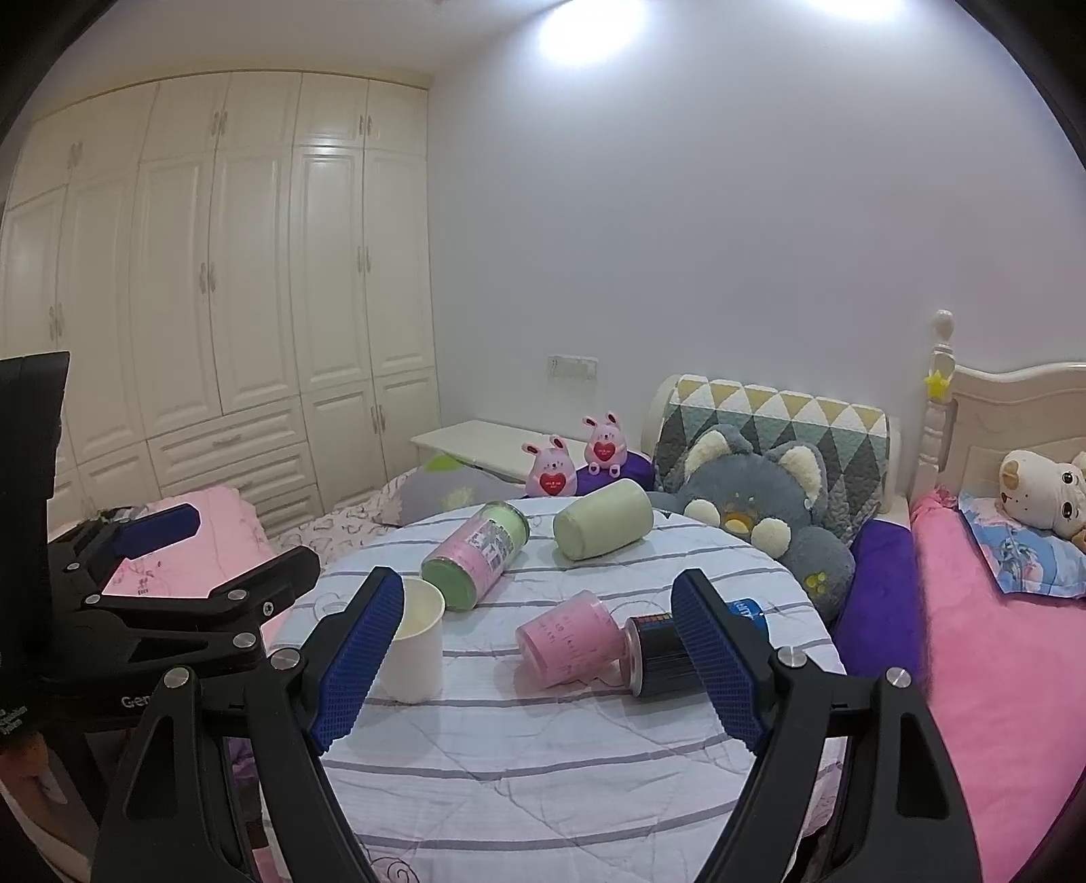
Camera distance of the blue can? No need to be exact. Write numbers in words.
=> twenty-seven centimetres
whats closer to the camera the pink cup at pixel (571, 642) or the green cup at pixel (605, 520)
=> the pink cup
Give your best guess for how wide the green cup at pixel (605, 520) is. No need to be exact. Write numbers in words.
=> seven centimetres
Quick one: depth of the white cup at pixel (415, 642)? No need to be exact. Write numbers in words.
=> twenty-six centimetres
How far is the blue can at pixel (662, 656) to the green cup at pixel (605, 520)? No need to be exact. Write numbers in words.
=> twenty-two centimetres
